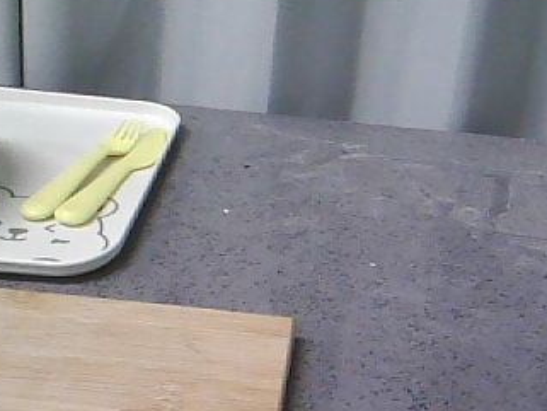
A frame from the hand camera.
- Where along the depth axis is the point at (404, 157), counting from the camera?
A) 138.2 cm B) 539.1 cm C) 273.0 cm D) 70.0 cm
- D
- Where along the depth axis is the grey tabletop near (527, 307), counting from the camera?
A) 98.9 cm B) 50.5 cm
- B
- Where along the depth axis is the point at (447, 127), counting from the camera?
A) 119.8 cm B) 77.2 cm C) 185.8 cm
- B
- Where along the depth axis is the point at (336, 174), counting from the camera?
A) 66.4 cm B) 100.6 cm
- A
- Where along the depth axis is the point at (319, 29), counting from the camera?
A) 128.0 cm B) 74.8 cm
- B
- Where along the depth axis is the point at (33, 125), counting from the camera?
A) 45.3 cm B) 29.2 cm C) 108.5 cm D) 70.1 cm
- D
